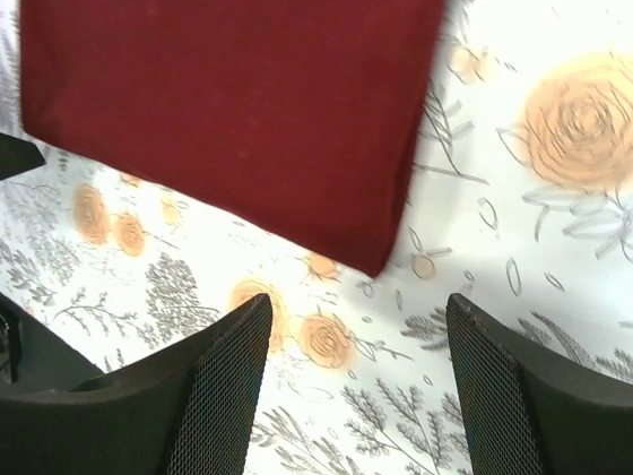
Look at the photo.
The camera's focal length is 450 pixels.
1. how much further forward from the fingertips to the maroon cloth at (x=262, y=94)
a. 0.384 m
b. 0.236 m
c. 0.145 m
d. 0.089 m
d
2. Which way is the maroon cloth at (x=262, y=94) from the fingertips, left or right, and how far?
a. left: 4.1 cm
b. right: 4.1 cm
a
